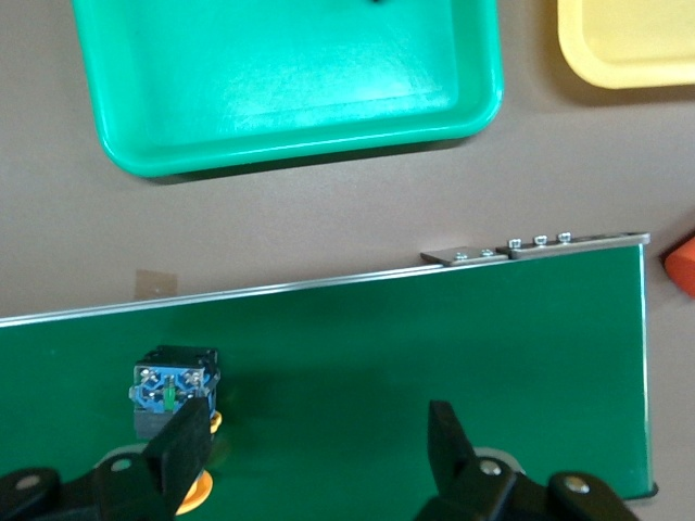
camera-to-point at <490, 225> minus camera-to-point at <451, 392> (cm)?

6.0 centimeters farther.

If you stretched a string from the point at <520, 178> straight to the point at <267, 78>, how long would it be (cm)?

My estimate is 18.5 centimeters.

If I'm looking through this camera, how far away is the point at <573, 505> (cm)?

Roughly 9.2 centimeters from the viewpoint.

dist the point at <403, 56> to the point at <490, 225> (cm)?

Estimated: 12.8 centimeters.

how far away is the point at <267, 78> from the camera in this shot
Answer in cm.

I'd say 27.7 centimeters.

